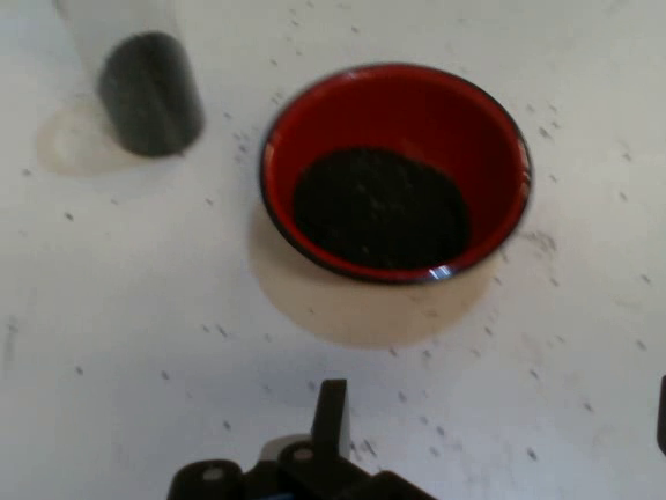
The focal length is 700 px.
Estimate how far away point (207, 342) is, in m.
0.406
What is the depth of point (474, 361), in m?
0.401
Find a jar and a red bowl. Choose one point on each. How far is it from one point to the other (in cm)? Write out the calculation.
Jar: pixel (141, 80), depth: about 41.8 cm
Red bowl: pixel (396, 171), depth: about 44.2 cm
Difference in the image plane: about 16.0 cm
Depth difference = 44.2 - 41.8 = 2.4 cm
Straight-line distance = sqrt(difference in the image plane^2 + depth difference^2) = sqrt(16.0^2 + 2.4^2) = 16.2 cm
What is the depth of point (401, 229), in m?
0.416
